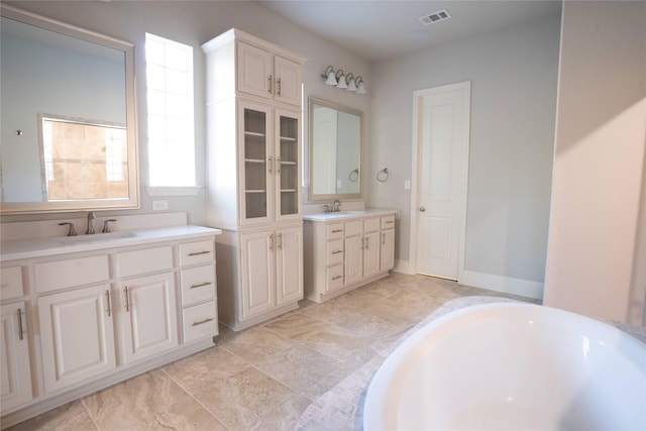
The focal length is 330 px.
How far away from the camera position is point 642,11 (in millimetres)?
2107

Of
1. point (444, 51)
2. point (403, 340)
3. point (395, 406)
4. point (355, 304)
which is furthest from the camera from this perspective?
point (444, 51)

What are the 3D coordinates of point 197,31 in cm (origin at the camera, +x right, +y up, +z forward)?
(-102, 149, 267)

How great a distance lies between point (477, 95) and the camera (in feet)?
12.2

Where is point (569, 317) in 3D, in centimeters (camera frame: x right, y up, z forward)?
(119, -49, 158)

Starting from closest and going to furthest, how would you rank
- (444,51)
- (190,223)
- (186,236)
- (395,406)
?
1. (395,406)
2. (186,236)
3. (190,223)
4. (444,51)

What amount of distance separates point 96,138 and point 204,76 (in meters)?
1.00

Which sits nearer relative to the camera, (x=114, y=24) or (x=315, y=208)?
(x=114, y=24)

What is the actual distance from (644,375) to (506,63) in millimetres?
3322

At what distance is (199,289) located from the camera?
2.30 m

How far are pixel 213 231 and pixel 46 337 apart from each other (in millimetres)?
1051

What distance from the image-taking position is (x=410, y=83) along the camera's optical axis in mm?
4195

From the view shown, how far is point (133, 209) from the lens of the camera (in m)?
2.38

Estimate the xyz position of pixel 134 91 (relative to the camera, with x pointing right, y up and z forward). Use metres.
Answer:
(-1.33, 0.88, 2.33)

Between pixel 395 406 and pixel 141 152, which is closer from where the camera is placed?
pixel 395 406

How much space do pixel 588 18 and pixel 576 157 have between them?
0.95 metres

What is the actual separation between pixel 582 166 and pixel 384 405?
7.78ft

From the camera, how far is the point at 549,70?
3277 mm

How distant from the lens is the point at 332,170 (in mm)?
3996

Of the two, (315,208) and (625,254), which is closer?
(625,254)

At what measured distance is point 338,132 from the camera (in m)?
4.07

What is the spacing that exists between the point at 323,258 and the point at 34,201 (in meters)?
2.23

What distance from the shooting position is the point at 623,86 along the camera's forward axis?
7.20ft
